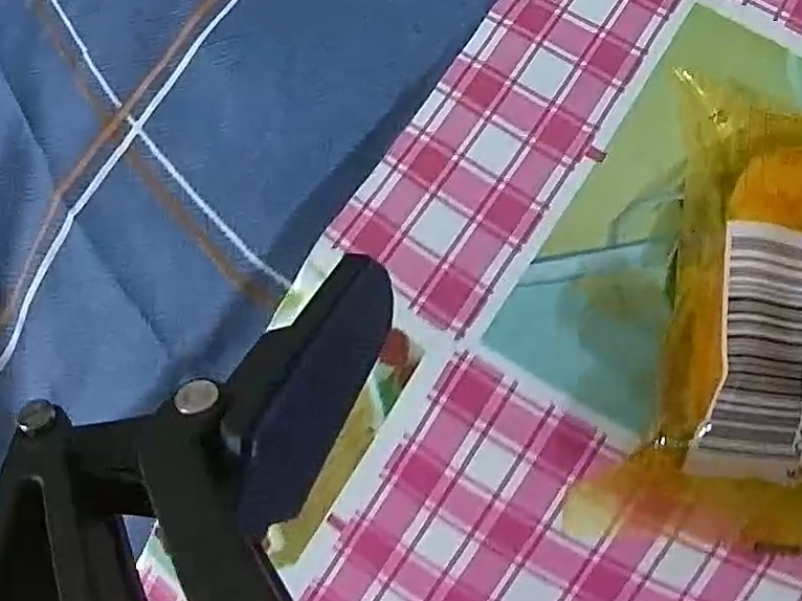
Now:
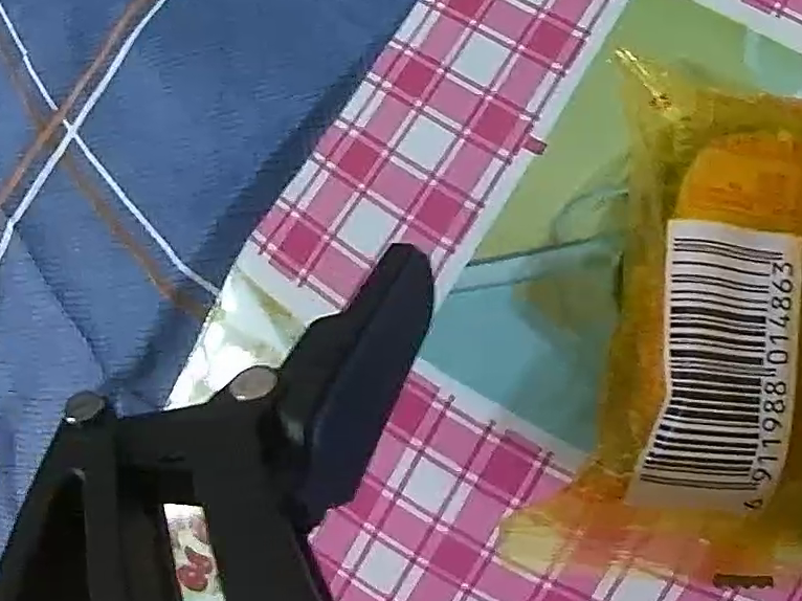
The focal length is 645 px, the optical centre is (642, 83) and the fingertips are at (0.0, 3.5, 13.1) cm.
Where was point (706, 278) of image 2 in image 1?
[759, 272]
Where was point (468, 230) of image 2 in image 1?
[534, 230]
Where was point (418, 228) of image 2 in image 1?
[486, 227]
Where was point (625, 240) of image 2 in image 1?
[680, 240]
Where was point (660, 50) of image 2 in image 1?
[711, 69]
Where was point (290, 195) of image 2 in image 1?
[363, 194]
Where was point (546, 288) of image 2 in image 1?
[603, 283]
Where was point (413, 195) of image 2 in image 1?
[481, 197]
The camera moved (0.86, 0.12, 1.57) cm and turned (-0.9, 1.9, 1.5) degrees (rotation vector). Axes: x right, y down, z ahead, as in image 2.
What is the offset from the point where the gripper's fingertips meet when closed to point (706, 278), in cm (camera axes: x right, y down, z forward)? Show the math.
In image 1: (759, 272)
Lens distortion: too large to triangulate
Depth ≈ 10.1 cm
Right of the camera = (x − centre x) × depth / focal length = (706 − 642) × 10.1 / 645 = 1.0 cm
Down from the camera = (y − centre y) × depth / focal length = (278 − 83) × 10.1 / 645 = 3.1 cm
From the fingertips = (right, down, depth) − fingertips = (1.0, 3.1, 10.1) − (0.0, 3.5, 13.1) = (1.0, -0.4, -3.0) cm
Would the fingertips close on that exact spot? maybe
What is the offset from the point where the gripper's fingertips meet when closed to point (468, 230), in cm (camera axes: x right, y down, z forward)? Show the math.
In image 1: (534, 230)
Lens distortion: too large to triangulate
Depth ≈ 14.4 cm
Right of the camera ≈ -4.1 cm
Down from the camera ≈ 3.4 cm
From the fingertips = (right, down, depth) − fingertips = (-4.1, 3.4, 14.4) − (0.0, 3.5, 13.1) = (-4.1, -0.1, 1.3) cm
Would the fingertips close on that exact spot? maybe
